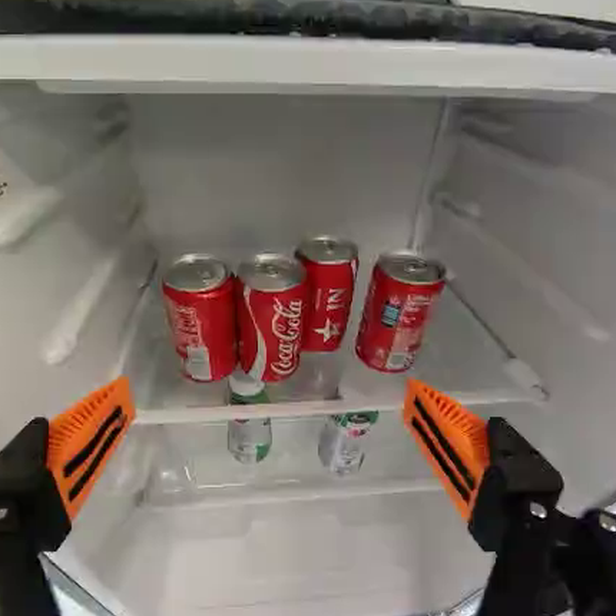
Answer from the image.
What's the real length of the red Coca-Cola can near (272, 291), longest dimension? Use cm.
about 11.2 centimeters
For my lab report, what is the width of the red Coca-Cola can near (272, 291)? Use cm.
about 5.7 centimeters
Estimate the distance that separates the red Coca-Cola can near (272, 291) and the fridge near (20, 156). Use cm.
about 17.7 centimeters
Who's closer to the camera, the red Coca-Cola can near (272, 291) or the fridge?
the fridge
